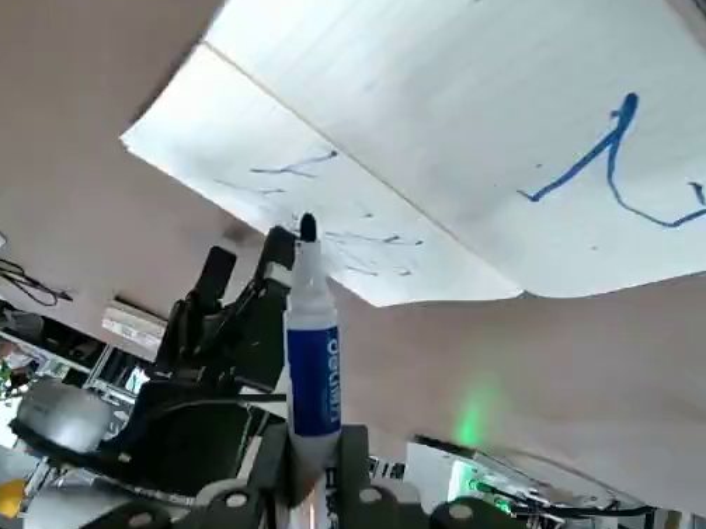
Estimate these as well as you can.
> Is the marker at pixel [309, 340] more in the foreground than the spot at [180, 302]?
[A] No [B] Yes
B
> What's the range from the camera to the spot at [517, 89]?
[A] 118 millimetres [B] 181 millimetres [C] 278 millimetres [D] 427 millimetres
B
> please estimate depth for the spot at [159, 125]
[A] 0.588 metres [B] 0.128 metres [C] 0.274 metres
C
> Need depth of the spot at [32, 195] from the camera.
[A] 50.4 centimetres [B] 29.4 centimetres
A
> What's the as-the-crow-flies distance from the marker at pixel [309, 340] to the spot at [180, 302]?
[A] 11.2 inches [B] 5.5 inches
A
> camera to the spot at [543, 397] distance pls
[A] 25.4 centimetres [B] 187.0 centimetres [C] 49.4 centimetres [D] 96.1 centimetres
C
